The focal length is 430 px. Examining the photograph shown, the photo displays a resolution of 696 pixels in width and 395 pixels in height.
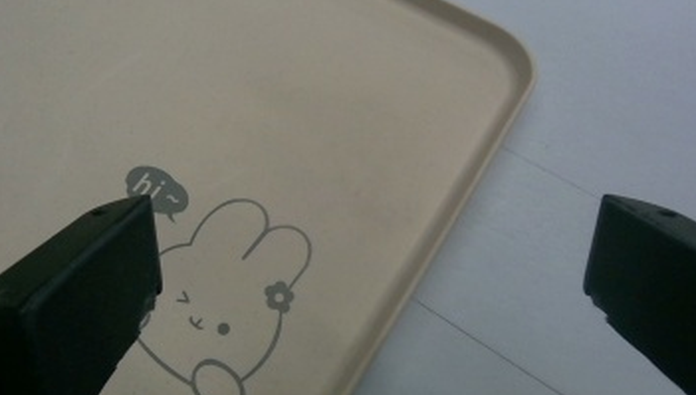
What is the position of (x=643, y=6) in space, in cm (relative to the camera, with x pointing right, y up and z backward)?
(18.3, 11.8, -26.9)

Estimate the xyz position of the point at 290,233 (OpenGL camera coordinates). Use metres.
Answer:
(-0.025, -0.015, -0.188)

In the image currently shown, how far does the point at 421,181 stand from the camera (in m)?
0.204

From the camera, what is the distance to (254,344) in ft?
0.550

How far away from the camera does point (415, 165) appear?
0.679 feet

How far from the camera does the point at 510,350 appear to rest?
177 mm

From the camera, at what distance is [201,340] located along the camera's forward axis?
16.6 cm

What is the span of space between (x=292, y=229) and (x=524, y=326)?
104 millimetres

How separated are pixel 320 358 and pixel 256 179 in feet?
0.270

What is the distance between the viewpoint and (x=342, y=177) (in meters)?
0.201

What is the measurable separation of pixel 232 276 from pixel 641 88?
9.36 inches

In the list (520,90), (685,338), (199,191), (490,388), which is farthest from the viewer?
(520,90)

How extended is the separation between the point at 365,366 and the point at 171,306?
80mm

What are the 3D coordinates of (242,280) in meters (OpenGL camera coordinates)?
(-0.043, -0.034, -0.177)

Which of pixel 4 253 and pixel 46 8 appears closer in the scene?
pixel 4 253

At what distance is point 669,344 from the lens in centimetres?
7.4

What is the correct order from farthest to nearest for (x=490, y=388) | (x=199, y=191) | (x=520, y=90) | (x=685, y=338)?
(x=520, y=90), (x=199, y=191), (x=490, y=388), (x=685, y=338)

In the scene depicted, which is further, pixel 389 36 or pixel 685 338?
pixel 389 36

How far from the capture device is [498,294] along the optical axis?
0.186 meters

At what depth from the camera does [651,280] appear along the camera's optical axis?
0.252ft

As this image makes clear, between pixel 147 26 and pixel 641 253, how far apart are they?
0.249m

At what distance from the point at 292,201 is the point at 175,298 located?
6.3 cm
